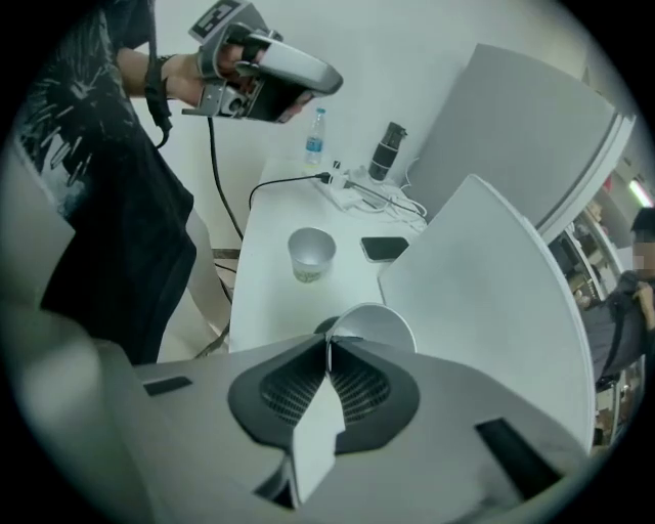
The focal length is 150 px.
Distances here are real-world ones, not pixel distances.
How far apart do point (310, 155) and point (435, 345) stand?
718 millimetres

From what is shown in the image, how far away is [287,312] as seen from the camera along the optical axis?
9.48 inches

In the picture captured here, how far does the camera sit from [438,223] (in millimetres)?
174

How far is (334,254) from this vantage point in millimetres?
228

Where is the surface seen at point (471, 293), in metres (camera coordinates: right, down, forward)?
(0.153, 0.036, 0.130)

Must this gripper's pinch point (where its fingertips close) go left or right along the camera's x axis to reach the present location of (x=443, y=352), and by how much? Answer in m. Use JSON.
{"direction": "right", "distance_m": 0.149}

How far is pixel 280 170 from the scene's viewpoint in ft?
1.750

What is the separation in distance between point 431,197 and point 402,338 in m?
0.620

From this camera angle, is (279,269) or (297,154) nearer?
(279,269)

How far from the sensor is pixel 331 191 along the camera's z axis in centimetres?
44.1

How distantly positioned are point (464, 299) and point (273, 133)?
0.770 meters

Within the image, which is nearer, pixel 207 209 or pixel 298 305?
pixel 298 305

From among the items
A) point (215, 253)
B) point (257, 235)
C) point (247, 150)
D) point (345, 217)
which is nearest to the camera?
point (257, 235)

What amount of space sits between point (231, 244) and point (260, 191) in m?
0.784

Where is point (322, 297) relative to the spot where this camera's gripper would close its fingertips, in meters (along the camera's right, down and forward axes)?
(-0.003, 0.014, 0.165)

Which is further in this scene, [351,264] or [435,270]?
[351,264]

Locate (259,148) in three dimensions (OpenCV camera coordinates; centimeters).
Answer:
(-29.8, -47.9, 55.6)

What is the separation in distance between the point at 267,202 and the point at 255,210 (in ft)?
0.159

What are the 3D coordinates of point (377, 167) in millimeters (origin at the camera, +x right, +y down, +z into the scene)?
(215, -408, 612)

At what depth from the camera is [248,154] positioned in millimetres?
565

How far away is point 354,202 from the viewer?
17.64 inches

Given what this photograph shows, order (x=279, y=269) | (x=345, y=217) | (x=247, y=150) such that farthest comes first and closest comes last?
1. (x=247, y=150)
2. (x=345, y=217)
3. (x=279, y=269)

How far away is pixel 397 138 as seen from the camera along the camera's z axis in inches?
19.77

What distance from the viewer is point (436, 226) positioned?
177 millimetres

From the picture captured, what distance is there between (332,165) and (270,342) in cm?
71.3

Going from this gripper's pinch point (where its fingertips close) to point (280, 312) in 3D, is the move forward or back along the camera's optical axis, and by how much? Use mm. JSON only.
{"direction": "forward", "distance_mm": 132}

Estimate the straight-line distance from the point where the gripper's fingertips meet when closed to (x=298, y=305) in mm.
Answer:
155
